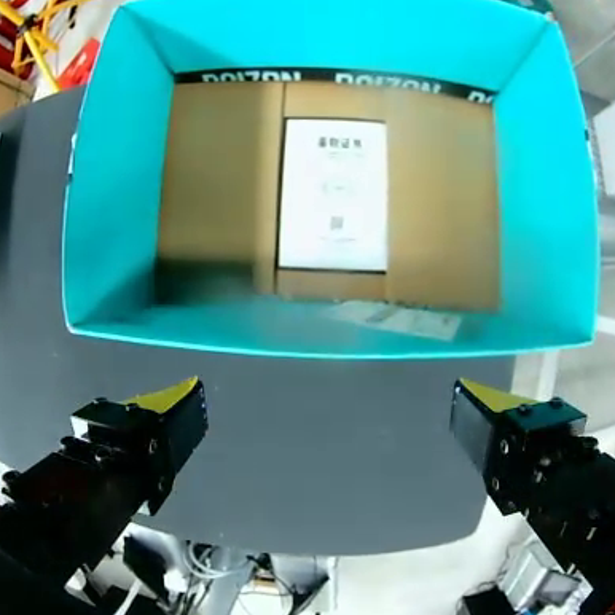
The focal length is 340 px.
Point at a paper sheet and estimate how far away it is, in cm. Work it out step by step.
Position in the image: (333, 195)
Endpoints: (281, 193), (386, 196)
Span in the image = sqrt((386 - 281)**2 + (196 - 193)**2) = 105 px
Real span ~ 11.1 cm
Depth = focal length * real span / span in the image = 340 * 11.1 / 105 = 35.9 cm
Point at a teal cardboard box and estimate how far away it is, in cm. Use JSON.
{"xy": [115, 161], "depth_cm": 24.7}
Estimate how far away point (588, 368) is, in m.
0.475
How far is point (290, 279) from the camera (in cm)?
34.6
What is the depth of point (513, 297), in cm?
31.4
